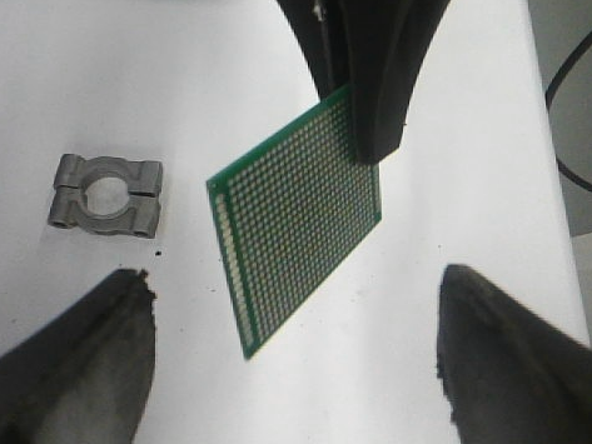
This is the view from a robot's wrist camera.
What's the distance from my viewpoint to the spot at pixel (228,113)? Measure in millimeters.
344 mm.
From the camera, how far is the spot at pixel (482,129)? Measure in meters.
0.347 m.
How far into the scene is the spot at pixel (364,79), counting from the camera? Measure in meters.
0.178 m.
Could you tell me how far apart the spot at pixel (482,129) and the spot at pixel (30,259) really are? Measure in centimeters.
25.1 cm.
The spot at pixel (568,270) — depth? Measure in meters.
0.319 m.
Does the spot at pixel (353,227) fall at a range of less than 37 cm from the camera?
Yes.
